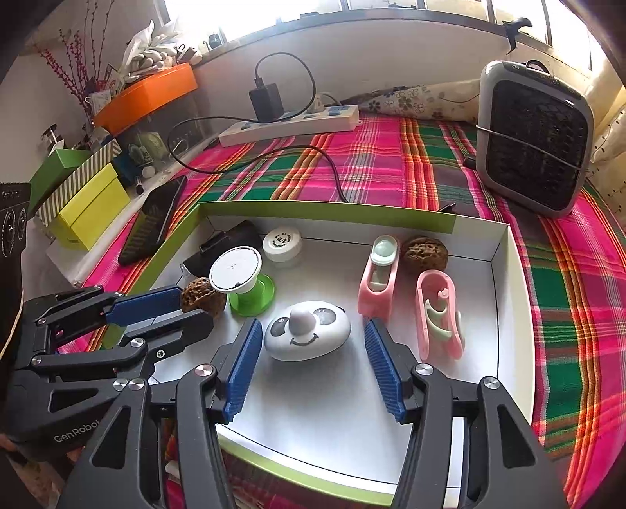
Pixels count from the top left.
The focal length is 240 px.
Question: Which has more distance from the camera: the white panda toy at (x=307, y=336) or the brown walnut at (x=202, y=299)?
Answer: The brown walnut, by depth.

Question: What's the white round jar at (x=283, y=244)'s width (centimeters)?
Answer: Best guess: 2.7cm.

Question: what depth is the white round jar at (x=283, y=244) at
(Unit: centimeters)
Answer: 16.0cm or so.

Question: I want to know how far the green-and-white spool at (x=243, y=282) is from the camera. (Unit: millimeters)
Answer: About 128mm.

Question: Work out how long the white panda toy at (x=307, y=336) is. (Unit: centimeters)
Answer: It measures roughly 4.5cm.

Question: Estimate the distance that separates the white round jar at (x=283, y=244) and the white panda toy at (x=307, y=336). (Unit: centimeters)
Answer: Estimated: 7.1cm.

